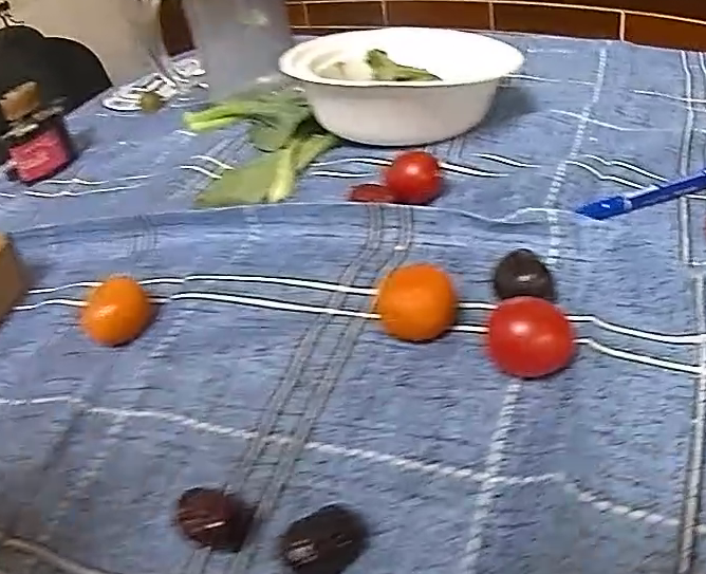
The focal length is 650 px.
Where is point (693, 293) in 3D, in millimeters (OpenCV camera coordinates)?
(140, -3, 246)

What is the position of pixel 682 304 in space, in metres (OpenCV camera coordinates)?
(0.132, 0.002, 0.241)

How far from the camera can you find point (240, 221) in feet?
1.166

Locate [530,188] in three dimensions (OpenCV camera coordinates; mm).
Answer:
(89, -54, 330)

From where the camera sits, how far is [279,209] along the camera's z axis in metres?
0.342

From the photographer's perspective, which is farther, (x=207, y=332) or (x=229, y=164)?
(x=229, y=164)

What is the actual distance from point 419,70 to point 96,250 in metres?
0.237

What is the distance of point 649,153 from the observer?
359 millimetres

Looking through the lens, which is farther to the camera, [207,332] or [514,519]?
[207,332]

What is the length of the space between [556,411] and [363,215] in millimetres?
154

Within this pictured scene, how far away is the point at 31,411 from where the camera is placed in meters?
0.277

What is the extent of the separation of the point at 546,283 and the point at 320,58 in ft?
0.874

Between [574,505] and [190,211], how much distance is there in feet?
0.877

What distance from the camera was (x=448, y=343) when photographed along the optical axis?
253 mm

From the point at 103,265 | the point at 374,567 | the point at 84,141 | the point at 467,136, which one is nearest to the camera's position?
the point at 374,567

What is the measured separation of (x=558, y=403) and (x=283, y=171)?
0.779 ft

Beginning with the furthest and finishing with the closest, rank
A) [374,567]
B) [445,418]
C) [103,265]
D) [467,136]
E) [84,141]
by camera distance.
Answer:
[84,141] > [467,136] > [103,265] > [445,418] > [374,567]

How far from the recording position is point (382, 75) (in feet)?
1.428

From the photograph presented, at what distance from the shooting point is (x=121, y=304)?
11.52 inches

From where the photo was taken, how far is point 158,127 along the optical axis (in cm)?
56.1

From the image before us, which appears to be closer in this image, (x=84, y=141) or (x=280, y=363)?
(x=280, y=363)

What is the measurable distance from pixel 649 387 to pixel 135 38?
1.719m

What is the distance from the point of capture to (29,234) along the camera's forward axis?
1.348 feet
